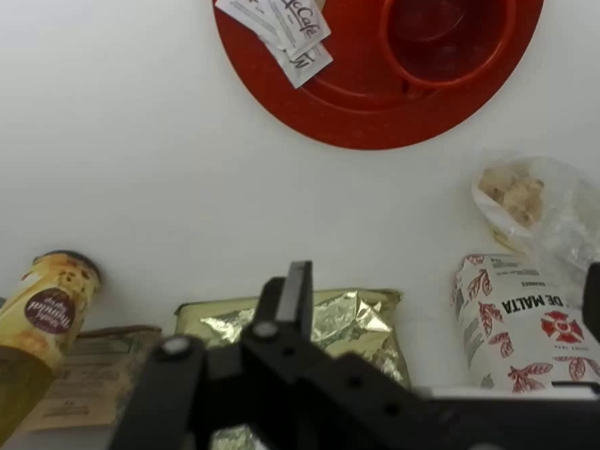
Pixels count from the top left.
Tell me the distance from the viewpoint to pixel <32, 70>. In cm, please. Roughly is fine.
approx. 46 centimeters

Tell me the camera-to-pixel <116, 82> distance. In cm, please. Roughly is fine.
approx. 46 centimeters

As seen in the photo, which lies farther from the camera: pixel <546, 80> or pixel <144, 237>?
pixel <144, 237>

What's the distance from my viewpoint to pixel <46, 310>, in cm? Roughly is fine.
approx. 55 centimeters

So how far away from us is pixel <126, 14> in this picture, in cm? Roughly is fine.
approx. 43 centimeters

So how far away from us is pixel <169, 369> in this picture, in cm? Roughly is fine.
approx. 10 centimeters

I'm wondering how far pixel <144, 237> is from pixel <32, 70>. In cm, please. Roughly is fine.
approx. 20 centimeters

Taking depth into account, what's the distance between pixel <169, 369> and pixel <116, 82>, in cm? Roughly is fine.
approx. 42 centimeters

